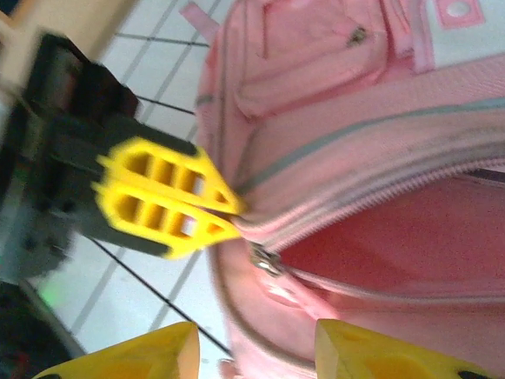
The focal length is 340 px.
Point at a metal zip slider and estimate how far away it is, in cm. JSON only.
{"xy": [268, 261], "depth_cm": 13.8}
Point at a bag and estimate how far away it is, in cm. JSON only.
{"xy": [378, 86], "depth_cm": 22.3}
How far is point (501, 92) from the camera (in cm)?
17.9
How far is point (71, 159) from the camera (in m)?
0.137
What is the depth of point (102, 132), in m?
0.139
